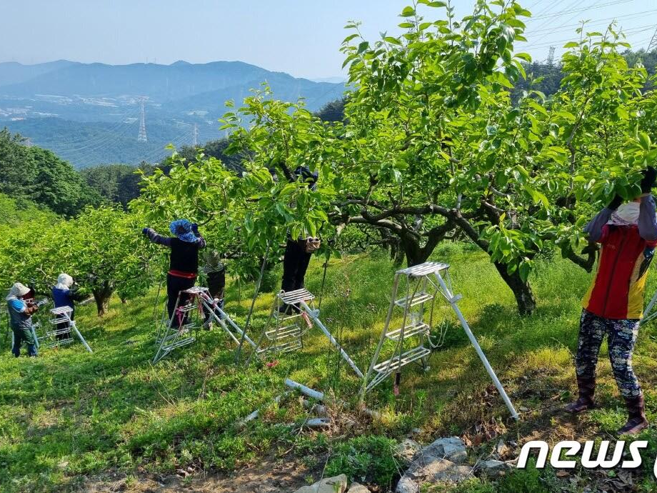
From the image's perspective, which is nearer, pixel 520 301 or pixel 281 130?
pixel 281 130

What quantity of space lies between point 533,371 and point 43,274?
1321 cm

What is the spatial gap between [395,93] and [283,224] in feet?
7.23

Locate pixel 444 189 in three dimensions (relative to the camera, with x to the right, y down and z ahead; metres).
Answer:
(1.81, -0.89, 7.26)

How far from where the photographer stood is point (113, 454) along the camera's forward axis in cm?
520

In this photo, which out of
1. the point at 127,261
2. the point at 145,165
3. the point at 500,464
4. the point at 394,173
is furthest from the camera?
the point at 145,165

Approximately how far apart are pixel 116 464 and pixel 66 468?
0.56 m

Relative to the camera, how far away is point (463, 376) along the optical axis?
581 cm

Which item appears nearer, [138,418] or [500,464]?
[500,464]

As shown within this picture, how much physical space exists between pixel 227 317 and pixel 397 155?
3.91m

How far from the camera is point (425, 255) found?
9304 millimetres

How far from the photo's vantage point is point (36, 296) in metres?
15.9

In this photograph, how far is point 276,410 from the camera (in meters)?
5.56

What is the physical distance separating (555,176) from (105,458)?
6.39 meters

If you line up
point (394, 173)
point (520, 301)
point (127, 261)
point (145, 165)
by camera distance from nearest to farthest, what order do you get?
1. point (394, 173)
2. point (520, 301)
3. point (127, 261)
4. point (145, 165)

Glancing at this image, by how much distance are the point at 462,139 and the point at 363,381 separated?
3.41m

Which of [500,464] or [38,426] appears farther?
[38,426]

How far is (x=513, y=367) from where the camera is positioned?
5761 mm

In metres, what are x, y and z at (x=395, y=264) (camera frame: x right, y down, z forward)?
(2.02, 0.54, 13.89)

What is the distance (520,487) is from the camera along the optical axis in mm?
3552

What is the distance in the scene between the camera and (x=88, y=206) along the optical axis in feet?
58.4

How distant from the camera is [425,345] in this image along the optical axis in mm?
7104

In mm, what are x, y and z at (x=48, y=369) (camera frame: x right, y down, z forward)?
(-5443, 2392, 8938)
